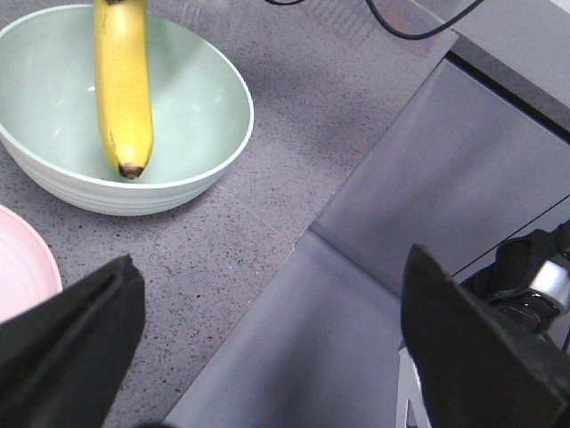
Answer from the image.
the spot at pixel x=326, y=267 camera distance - 145.2 cm
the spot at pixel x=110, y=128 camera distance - 35.2 cm
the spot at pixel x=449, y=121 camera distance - 97.0 cm
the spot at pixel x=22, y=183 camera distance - 36.1 cm
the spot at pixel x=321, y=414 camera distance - 117.2 cm
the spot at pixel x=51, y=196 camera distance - 36.3 cm
